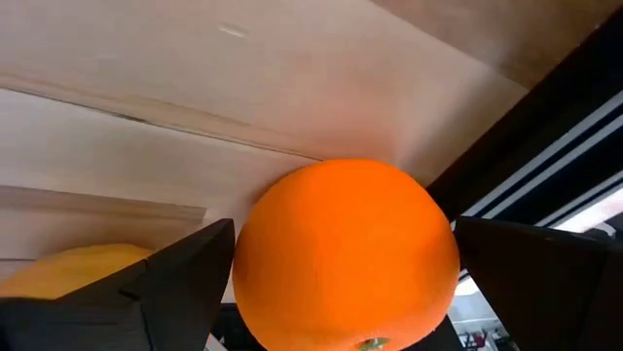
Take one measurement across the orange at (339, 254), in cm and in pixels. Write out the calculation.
Physical span ≈ 7.2 cm
Opposite edges: (236, 254), (458, 254)
Apparent span = 458 - 236 = 222 px
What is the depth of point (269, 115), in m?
0.096
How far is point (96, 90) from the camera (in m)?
0.078
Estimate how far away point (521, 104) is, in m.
0.113
